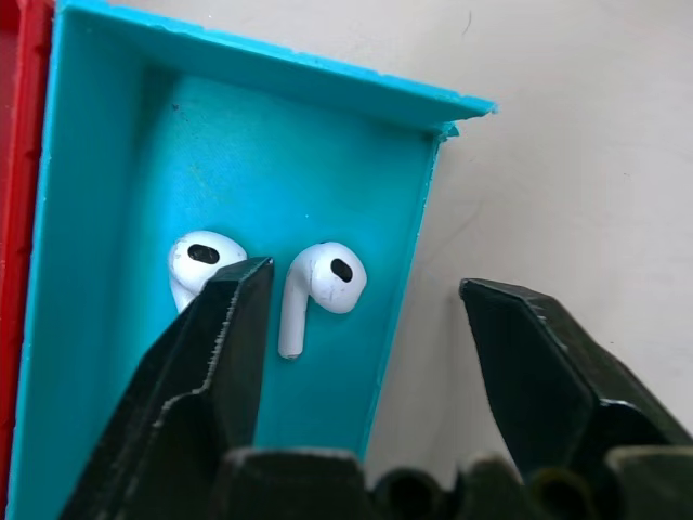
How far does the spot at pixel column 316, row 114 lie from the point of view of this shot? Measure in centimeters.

10.5 centimeters

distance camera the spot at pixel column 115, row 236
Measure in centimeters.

10.3 centimeters

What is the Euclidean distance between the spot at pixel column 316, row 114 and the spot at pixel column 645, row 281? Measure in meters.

0.098 meters

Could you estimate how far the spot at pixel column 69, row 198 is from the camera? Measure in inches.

3.2 inches

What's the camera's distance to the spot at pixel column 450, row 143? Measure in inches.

4.1 inches

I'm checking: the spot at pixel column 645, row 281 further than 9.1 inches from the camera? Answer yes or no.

No

